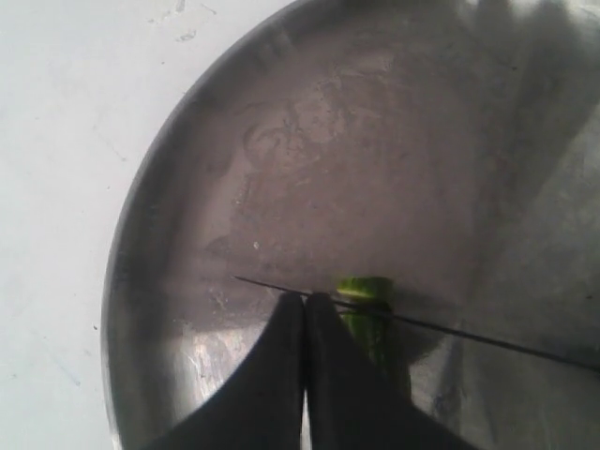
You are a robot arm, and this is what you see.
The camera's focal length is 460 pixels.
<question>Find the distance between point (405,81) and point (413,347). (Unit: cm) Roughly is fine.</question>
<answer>10 centimetres</answer>
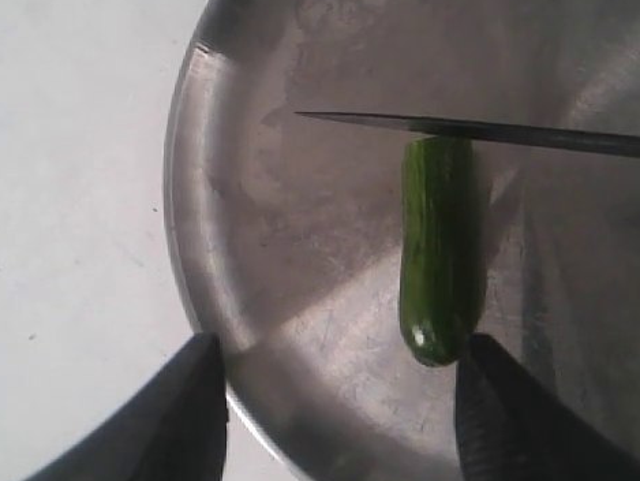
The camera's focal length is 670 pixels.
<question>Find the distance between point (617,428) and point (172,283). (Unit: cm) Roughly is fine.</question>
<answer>16 centimetres</answer>
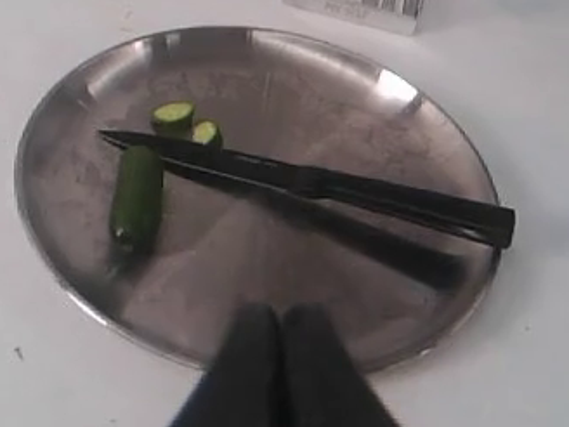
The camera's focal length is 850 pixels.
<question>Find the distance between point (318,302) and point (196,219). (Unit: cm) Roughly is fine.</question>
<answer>8 centimetres</answer>
